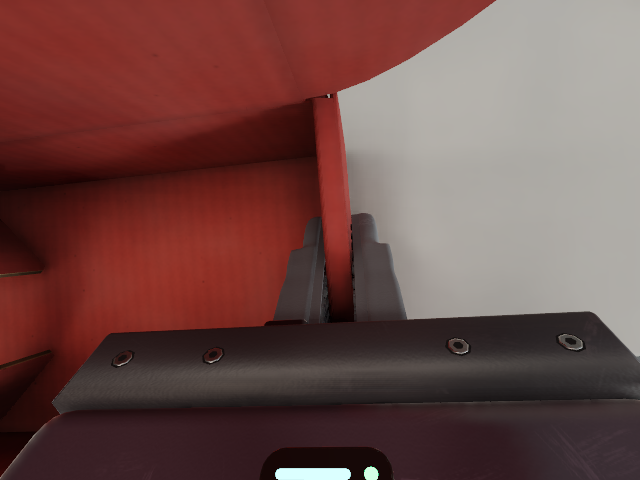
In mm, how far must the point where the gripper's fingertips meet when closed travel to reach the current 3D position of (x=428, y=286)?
67

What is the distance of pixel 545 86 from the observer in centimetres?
18.9

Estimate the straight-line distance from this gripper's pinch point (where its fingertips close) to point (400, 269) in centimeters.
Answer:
5.3

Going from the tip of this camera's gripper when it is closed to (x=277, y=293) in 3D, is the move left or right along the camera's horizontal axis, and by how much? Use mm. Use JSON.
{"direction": "left", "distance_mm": 35}

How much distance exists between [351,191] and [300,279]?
0.098 meters

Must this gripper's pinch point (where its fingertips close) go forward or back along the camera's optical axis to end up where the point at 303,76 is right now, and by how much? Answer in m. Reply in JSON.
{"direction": "back", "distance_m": 0.060}

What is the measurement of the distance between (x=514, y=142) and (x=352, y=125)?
0.299 ft

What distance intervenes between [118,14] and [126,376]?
0.075 metres

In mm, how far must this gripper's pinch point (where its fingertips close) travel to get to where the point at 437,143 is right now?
83

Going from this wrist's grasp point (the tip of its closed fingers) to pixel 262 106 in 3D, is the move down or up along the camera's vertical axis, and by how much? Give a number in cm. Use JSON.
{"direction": "up", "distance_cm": 4.5}

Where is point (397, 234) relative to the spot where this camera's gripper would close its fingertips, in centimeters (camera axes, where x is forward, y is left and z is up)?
(3.3, -3.4, 0.0)

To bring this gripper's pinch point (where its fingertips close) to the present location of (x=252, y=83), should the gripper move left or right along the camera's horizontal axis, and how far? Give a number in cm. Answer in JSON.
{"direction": "left", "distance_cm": 3.1}

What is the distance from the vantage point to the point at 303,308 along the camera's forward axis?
10.2 centimetres

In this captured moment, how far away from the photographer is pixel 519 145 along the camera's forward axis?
0.190m

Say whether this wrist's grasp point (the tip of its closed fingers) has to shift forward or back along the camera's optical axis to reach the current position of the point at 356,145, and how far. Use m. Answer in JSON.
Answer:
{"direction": "forward", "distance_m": 0.037}

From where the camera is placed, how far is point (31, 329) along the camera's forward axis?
0.219m

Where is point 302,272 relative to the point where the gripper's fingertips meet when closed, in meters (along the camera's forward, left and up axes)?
(-0.044, 0.017, -0.014)

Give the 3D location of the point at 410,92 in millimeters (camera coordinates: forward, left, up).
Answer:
(197, -52, 85)

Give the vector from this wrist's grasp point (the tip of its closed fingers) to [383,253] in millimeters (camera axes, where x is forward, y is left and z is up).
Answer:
(-40, -13, -8)

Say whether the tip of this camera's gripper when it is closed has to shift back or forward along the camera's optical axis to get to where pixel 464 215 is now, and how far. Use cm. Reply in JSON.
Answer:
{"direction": "forward", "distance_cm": 3.0}
